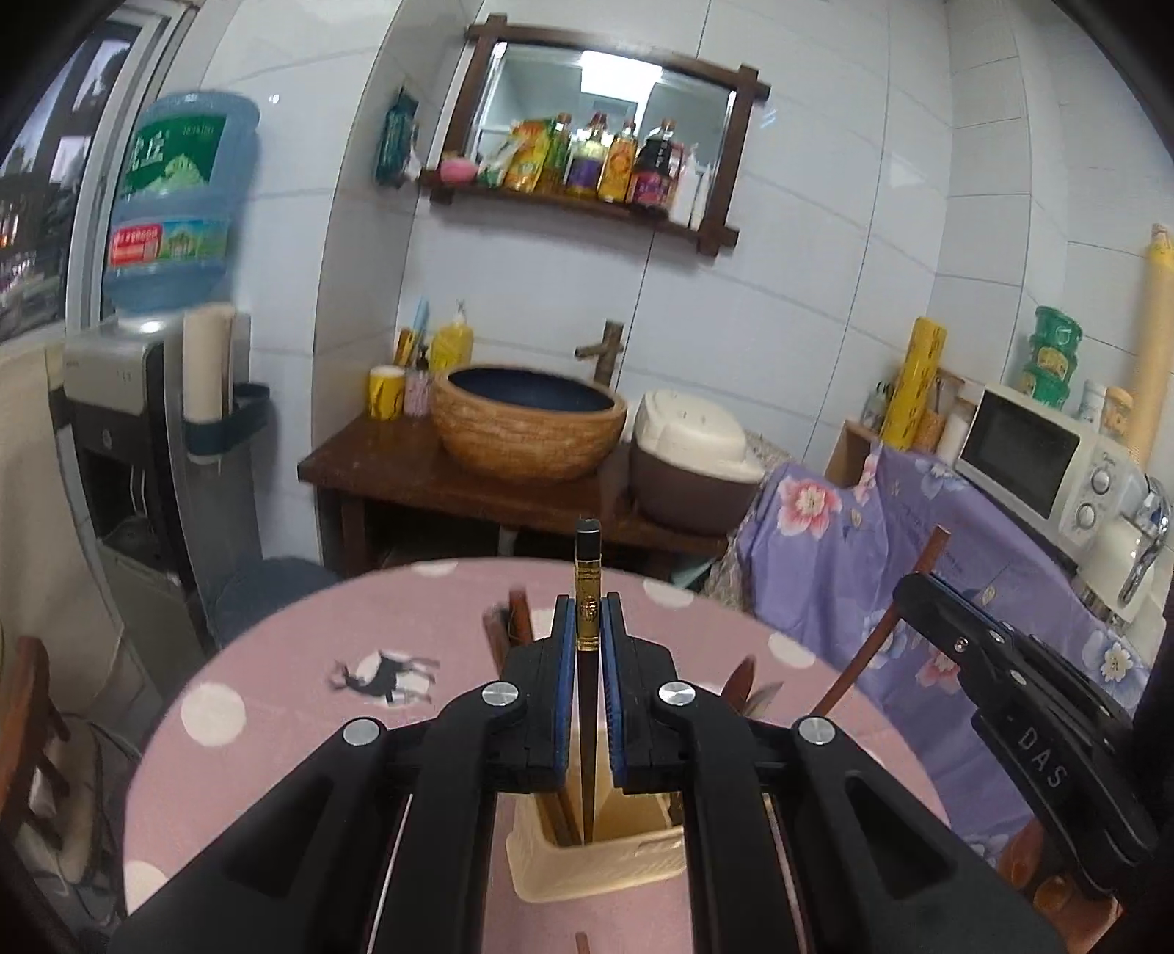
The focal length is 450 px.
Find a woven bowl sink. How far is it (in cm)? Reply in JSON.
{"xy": [529, 426], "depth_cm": 71.7}
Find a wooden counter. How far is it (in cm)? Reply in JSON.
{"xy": [441, 478], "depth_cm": 76.0}
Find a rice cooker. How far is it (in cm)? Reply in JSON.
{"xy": [690, 456], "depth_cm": 68.9}
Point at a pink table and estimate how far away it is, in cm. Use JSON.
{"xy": [294, 720], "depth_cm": 29.2}
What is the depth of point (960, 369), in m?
0.90
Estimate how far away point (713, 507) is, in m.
0.73
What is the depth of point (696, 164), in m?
0.88
